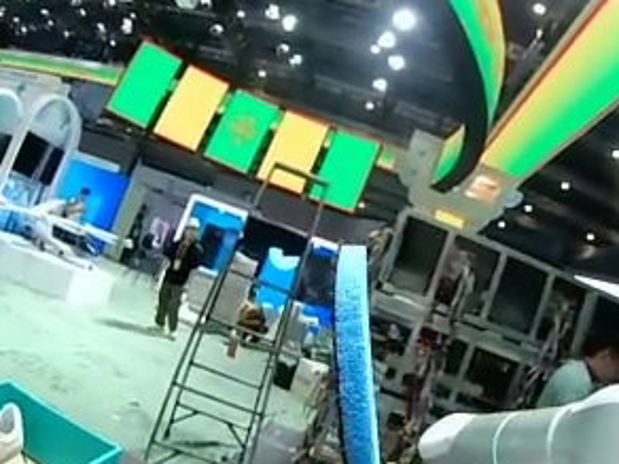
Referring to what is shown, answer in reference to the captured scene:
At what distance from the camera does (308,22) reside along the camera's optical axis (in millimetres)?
6083

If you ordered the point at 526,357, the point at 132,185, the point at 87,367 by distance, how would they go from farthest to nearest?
the point at 132,185 > the point at 87,367 > the point at 526,357

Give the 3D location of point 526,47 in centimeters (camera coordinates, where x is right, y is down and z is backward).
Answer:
(256.5, -242.5, -482.9)

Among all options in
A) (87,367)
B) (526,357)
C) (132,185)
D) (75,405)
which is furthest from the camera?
(132,185)

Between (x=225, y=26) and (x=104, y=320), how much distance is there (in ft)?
15.268

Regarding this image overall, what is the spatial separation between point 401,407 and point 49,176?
5916mm

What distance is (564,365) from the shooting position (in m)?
2.101

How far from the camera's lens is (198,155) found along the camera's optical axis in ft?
23.527

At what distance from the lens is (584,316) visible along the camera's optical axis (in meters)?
2.170

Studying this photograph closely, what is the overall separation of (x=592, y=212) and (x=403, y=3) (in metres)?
4.592

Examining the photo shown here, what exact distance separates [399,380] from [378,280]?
539 mm

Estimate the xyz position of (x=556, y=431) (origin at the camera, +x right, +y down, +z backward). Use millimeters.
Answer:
(233, 187, -351)

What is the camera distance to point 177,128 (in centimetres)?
711.7

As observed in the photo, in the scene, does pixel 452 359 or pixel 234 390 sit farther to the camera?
pixel 234 390

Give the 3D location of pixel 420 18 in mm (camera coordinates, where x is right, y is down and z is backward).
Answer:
(1259, -2737, -5080)

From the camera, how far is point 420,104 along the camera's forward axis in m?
6.696

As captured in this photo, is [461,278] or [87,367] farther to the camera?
[87,367]

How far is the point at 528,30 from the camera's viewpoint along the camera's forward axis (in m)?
4.588

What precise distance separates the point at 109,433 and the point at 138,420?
1.369 feet

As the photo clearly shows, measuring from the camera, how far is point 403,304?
2.255m

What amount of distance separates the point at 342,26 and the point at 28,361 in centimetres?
548.4

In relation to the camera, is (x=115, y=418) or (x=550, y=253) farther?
(x=550, y=253)

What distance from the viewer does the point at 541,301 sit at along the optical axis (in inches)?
86.24
